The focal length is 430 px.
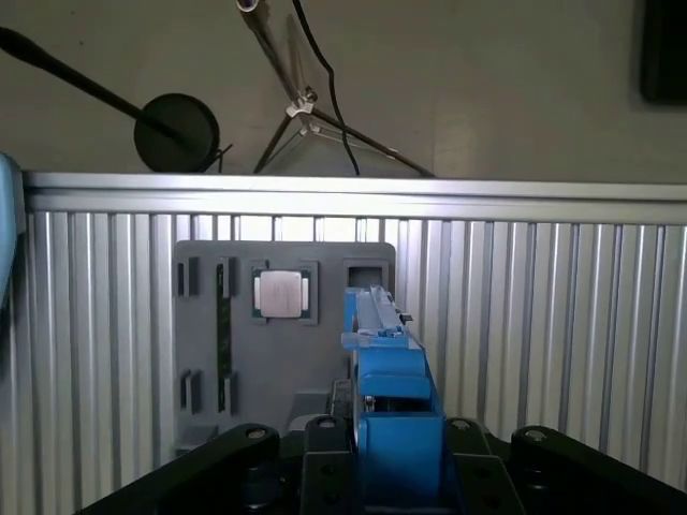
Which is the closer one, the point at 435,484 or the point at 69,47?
the point at 435,484

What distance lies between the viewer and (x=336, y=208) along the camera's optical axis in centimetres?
39.5

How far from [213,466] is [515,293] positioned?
36.0 cm

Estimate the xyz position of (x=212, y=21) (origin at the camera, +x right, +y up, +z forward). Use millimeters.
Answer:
(-362, 668, 1164)

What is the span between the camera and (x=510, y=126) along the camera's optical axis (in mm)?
1169

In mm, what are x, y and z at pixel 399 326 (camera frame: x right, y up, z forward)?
(20, -22, 149)

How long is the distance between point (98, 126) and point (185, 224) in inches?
39.97

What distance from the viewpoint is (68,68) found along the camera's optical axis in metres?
0.731

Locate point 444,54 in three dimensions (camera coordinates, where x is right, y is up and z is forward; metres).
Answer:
(0.281, 0.580, 1.169)

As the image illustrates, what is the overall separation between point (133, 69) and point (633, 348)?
4.296 ft

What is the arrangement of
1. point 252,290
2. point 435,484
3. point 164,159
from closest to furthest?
point 435,484, point 252,290, point 164,159

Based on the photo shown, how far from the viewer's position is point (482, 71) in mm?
1168

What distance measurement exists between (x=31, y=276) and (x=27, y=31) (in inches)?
45.84

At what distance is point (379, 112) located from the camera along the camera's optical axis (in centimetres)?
117.0

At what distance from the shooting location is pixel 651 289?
39.5 centimetres

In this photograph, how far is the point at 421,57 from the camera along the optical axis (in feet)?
3.835

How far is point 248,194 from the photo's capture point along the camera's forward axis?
395mm

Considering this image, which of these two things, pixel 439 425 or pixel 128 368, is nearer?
pixel 439 425

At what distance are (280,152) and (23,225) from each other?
817 mm

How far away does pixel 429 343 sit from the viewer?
0.399 m

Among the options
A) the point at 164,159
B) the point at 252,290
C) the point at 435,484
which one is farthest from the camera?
the point at 164,159

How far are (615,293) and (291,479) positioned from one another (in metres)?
0.400

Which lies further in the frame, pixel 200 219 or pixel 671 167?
pixel 671 167
